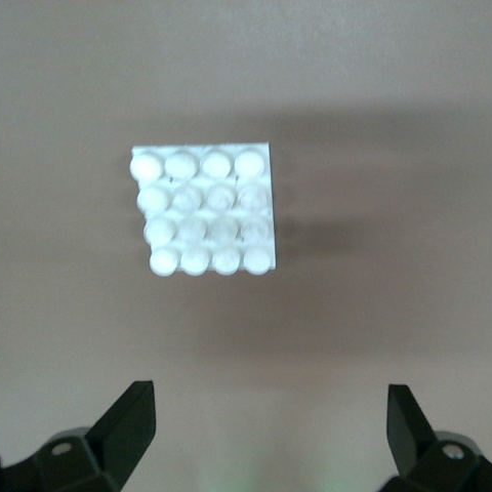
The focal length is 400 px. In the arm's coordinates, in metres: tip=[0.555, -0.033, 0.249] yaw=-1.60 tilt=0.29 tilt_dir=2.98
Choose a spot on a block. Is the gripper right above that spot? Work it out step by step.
Block: at (206, 195)
Where the gripper would land: (296, 209)
Error right in the image ≈ -0.086 m
Error up in the image ≈ 0.018 m
Image right, in the arm's axes = (cos(yaw), sin(yaw)) = (cos(-1.60), sin(-1.60)) = (-0.029, -1.000)
Image up, in the arm's axes = (-sin(yaw), cos(yaw)) = (1.000, -0.029)
Move = error right · image right + error up · image up = -0.086 · (-0.029, -1.000) + 0.018 · (1.000, -0.029) = (0.020, 0.085) m
Target = tip + move = (0.555, -0.033) + (0.020, 0.085) = (0.575, 0.052) m
Length of the move = √(0.020² + 0.085²) = 0.087 m
Lined up (within 0.02 m)? 0.087 ≥ 0.02, so no
